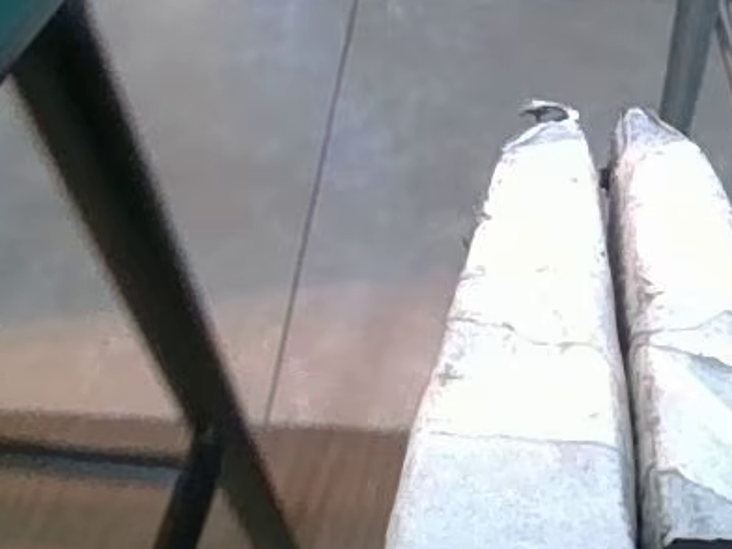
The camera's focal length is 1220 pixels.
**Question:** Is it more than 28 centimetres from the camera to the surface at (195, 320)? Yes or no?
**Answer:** yes

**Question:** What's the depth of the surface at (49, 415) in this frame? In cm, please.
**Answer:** 93.9 centimetres

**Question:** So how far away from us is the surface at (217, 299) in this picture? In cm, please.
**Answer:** 102.1 centimetres

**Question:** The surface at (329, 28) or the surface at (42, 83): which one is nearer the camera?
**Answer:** the surface at (42, 83)

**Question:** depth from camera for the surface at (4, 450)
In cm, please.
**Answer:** 74.4 centimetres

